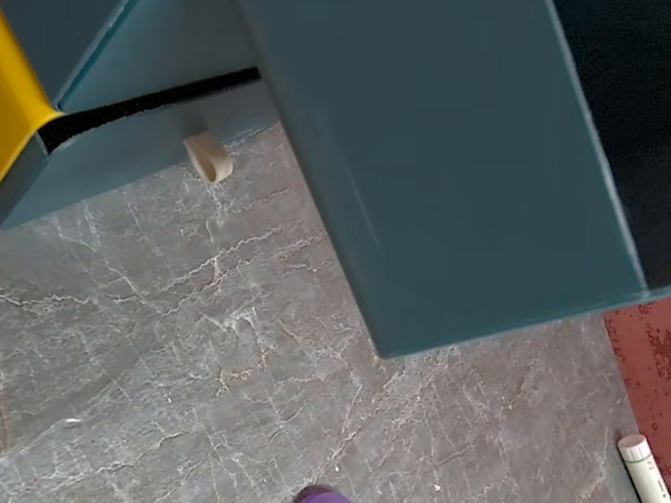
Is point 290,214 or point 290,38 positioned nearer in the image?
point 290,38

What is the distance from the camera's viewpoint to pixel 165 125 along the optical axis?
0.797ft

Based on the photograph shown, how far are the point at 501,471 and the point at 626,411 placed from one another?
0.285 meters

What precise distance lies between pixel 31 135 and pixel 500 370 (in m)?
0.408

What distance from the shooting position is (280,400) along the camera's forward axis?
320 mm

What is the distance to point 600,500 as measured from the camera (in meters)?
0.563

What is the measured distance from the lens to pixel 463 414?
0.444 meters

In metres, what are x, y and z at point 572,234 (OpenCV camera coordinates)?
(0.041, -0.002, 0.114)

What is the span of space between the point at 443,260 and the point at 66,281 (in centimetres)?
18.5

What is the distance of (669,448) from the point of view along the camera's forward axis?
28.60 inches

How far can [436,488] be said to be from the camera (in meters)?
0.393

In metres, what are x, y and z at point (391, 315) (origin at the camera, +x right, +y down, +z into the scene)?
(0.012, 0.015, 0.142)

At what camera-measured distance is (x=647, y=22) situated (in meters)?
0.263

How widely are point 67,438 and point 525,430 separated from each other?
38.8 centimetres

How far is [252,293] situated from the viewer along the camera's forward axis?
33.0 cm

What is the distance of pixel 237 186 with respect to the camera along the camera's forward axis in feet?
1.147

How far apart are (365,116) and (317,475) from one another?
0.237 m

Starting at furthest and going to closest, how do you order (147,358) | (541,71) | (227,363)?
(227,363)
(147,358)
(541,71)

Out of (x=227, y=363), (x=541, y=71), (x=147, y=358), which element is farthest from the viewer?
(x=227, y=363)

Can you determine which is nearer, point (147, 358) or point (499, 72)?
point (499, 72)

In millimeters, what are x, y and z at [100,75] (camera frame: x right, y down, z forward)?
(-70, -48, 182)

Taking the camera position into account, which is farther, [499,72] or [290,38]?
[290,38]

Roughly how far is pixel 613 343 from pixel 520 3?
28.83 inches
